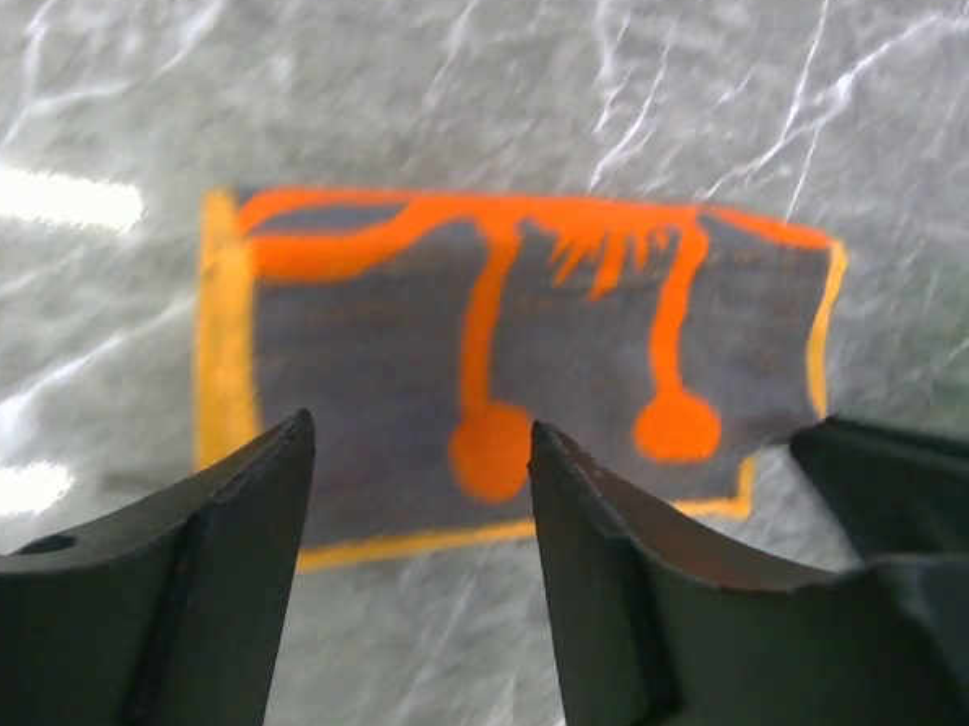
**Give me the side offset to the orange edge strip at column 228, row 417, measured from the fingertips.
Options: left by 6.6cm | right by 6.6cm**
left by 6.6cm

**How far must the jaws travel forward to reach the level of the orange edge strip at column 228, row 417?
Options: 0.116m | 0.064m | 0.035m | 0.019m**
0.035m

